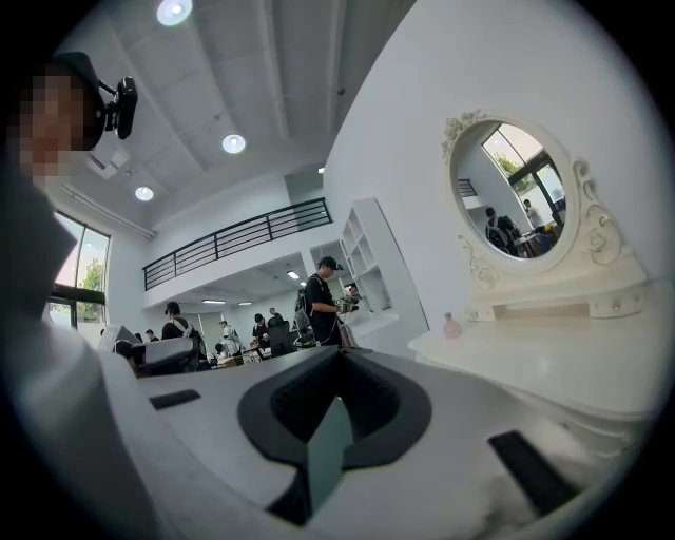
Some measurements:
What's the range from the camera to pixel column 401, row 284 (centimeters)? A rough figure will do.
Around 133 centimeters.

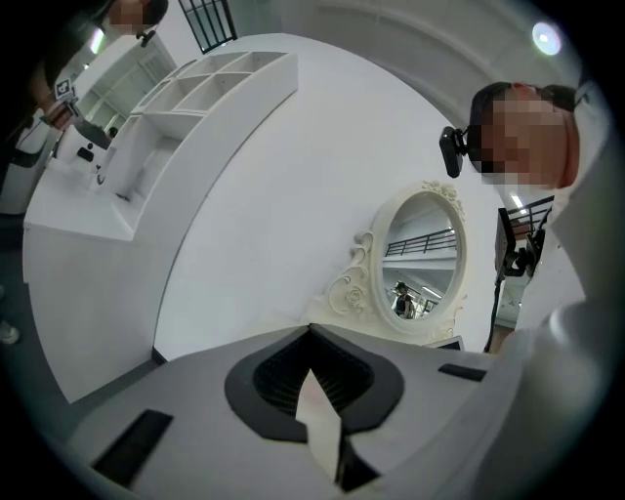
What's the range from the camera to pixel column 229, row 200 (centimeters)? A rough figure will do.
Around 57 centimeters.

